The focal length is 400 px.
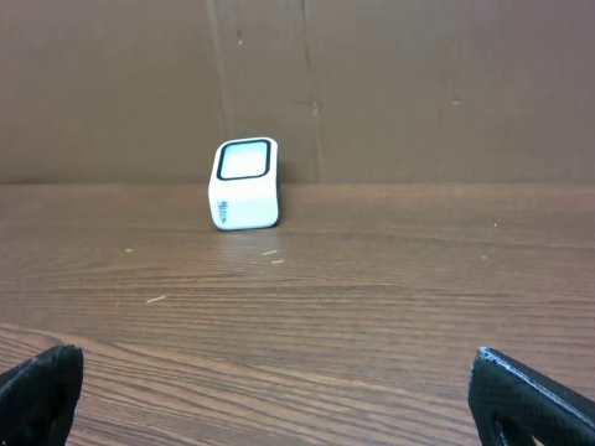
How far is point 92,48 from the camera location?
661 millimetres

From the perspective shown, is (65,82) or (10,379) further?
(65,82)

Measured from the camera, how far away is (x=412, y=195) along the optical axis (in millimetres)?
578

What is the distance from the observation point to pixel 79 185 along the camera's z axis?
780 mm

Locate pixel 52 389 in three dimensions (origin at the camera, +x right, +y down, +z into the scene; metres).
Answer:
(-0.051, 0.035, 0.081)

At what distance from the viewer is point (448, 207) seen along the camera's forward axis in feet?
1.747

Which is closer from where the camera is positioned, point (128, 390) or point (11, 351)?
point (128, 390)

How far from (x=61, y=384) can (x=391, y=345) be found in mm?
286

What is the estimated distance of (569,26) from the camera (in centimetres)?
47.9

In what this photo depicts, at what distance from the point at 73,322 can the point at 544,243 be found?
49.9cm

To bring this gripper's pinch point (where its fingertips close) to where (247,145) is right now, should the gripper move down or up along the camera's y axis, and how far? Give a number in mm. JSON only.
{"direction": "up", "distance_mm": 145}

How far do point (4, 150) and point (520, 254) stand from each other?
997 mm

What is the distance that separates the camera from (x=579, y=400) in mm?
69

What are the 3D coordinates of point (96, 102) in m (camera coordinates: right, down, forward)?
(-0.369, -0.221, 0.710)

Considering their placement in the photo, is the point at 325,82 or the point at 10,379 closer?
the point at 10,379

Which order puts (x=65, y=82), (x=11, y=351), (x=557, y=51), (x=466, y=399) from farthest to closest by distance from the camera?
(x=65, y=82) → (x=557, y=51) → (x=11, y=351) → (x=466, y=399)

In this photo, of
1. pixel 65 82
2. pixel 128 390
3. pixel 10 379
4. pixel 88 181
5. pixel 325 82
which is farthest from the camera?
pixel 88 181

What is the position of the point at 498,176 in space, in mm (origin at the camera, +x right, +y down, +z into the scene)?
(282, -65, 580)

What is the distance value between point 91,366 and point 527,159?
57.8 centimetres

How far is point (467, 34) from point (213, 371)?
0.488 metres

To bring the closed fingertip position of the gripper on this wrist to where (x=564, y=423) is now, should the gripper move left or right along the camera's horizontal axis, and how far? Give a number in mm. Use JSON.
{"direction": "right", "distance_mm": 49}

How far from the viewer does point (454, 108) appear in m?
0.553

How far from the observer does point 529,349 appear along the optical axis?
1.035ft

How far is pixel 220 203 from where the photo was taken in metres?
0.519

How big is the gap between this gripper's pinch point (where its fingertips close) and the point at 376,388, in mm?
229

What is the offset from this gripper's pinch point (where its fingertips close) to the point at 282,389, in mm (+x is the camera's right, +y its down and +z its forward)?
(-6, 91, 208)

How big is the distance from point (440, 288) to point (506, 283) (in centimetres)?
6.0
